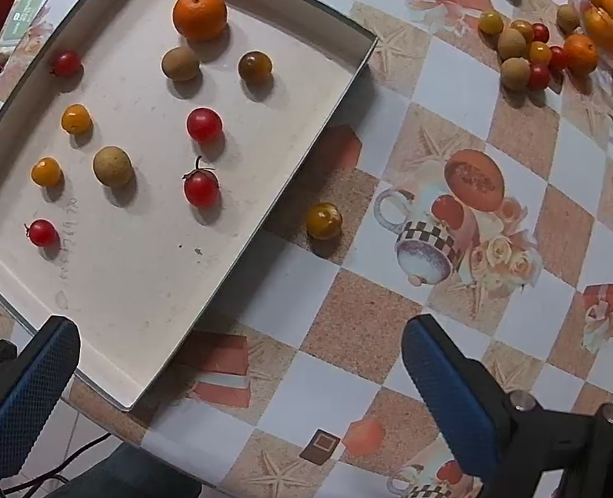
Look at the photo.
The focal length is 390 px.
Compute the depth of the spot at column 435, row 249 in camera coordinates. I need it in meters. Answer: Roughly 0.257 m
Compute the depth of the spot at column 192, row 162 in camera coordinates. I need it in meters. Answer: Roughly 0.240 m
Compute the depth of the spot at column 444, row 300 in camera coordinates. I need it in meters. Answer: Roughly 0.258 m
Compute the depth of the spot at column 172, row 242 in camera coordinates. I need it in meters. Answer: Roughly 0.239 m
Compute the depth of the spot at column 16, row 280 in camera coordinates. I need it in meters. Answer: Roughly 0.231 m
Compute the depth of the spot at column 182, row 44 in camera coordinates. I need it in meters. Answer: Roughly 0.240 m
